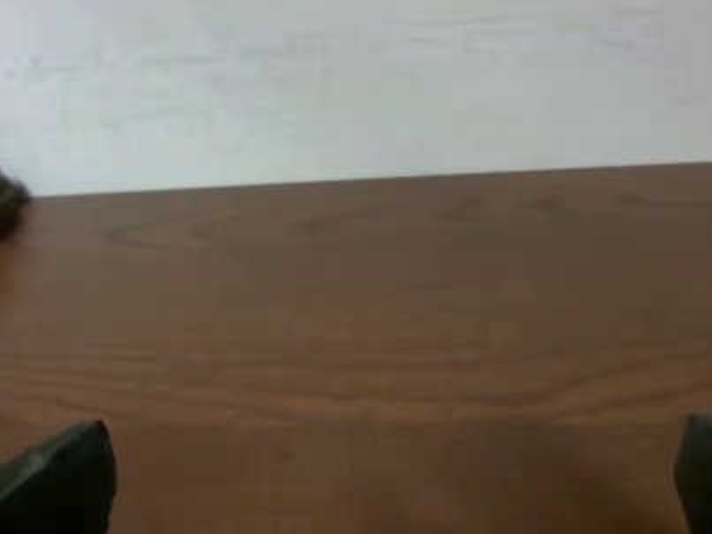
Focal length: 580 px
* **the surface at (x=235, y=220) distance to camera (cm):** 56.8
* **depth of the white wall seen at (x=396, y=46) (cm):** 53.3
* **nearer of the surface at (x=356, y=262) and the surface at (x=113, y=23):** surface at (x=356, y=262)
